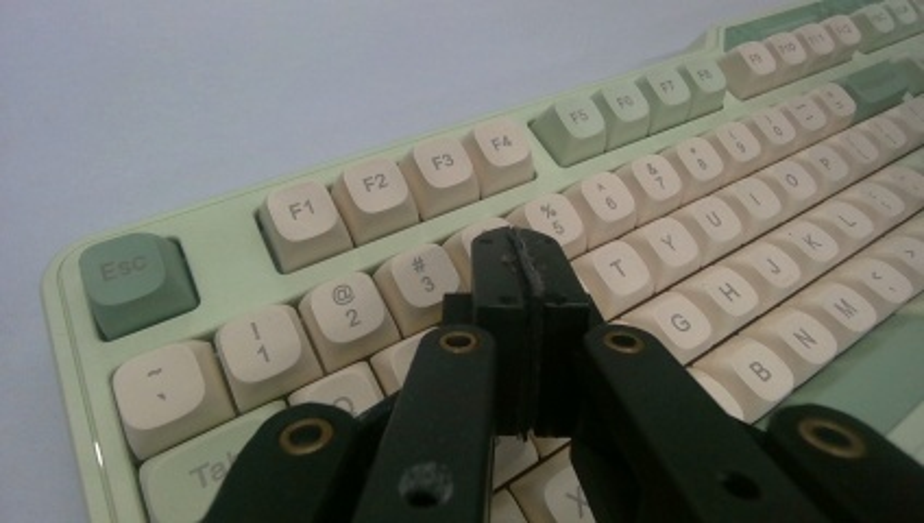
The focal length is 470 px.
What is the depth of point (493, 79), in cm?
20.9
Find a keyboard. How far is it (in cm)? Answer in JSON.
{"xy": [718, 173], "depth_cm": 14.3}
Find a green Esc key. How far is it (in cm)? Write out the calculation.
Position in the image: (140, 286)
Edge pixels: (120, 237), (152, 323)
Apparent size = sqrt((152 - 120)^2 + (323 - 237)^2) = 92 px
Real size: about 1.9 cm
Depth = focal length * real size / apparent size = 470 * 1.9 / 92 = 9.7 cm
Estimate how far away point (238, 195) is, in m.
0.120
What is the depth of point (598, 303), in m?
0.115
